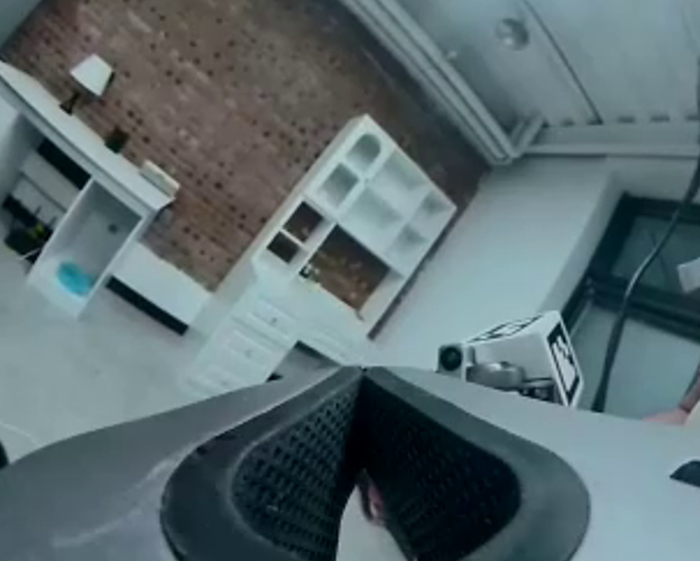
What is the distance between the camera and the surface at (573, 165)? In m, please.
2.173 meters
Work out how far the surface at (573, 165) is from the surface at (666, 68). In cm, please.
95.1 centimeters
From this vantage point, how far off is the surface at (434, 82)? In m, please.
2.160 meters
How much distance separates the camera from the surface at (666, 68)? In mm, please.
1274 millimeters
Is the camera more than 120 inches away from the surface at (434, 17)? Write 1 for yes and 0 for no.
0
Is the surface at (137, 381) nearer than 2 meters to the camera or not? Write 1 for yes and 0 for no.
1
